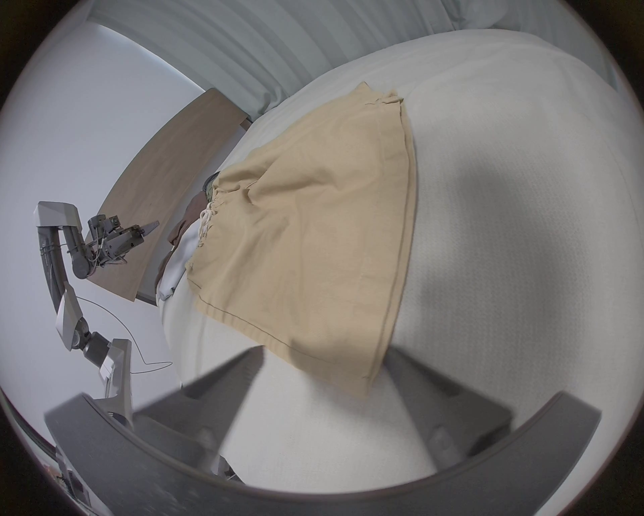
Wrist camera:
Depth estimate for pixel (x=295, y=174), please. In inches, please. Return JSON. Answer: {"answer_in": 6.9}
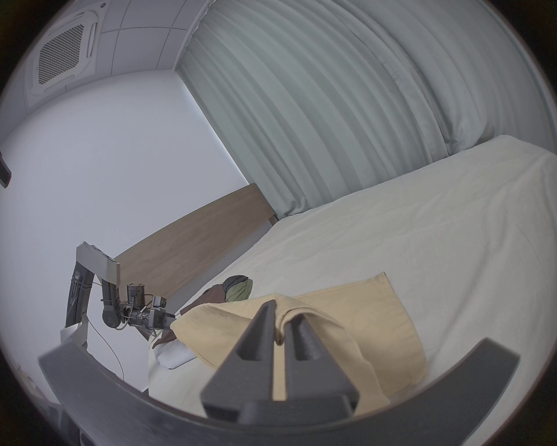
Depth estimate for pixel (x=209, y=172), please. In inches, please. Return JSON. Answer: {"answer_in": 50.3}
